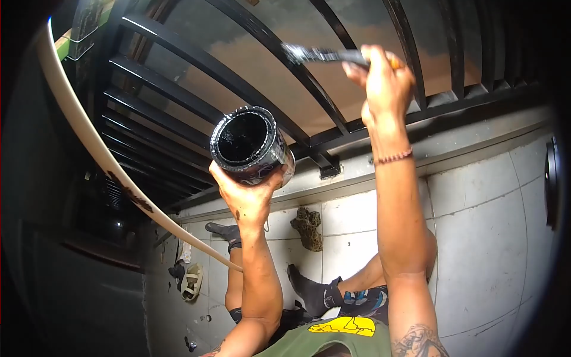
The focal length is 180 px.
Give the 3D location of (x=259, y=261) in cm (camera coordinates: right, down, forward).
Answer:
(-3.1, 12.4, 27.4)

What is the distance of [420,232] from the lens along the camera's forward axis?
178 millimetres

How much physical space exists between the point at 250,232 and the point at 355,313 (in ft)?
1.260

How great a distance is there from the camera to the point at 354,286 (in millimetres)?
443

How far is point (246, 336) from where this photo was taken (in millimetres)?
224

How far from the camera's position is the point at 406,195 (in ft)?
0.570

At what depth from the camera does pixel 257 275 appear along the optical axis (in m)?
0.276

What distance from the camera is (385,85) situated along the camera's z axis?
0.480 ft

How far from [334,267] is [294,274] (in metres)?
0.148

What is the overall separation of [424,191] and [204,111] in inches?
25.30

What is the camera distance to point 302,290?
0.550m

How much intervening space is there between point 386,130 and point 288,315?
61.6 cm

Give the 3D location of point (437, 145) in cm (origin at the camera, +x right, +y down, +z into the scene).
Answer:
(42.0, -10.0, 34.0)

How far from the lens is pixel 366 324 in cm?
27.7

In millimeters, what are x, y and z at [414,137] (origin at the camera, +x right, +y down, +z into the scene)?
(361, -123, 379)

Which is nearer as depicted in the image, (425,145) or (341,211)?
(425,145)

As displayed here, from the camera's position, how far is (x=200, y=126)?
39.3 centimetres

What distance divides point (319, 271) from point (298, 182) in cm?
33.4

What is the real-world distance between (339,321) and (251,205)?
36.4cm
